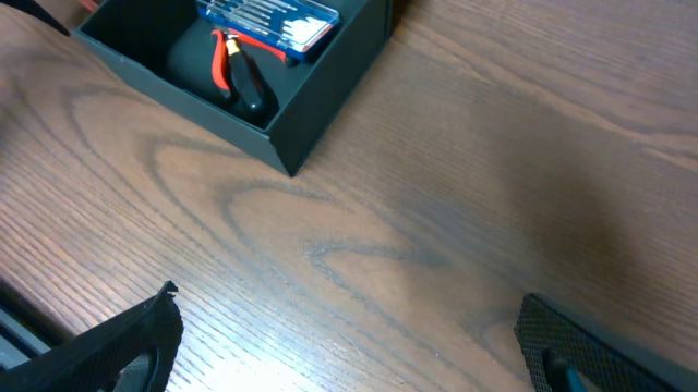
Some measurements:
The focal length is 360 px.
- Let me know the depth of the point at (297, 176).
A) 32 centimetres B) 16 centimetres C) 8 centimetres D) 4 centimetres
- A) 32 centimetres
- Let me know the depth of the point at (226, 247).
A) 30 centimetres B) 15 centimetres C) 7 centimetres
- A) 30 centimetres
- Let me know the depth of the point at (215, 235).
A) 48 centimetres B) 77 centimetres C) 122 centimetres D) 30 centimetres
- D) 30 centimetres
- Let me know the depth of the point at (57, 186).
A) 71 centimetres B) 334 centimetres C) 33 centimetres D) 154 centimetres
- C) 33 centimetres
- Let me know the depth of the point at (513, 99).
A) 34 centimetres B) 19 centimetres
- A) 34 centimetres
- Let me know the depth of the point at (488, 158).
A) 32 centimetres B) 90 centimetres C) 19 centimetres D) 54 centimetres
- A) 32 centimetres
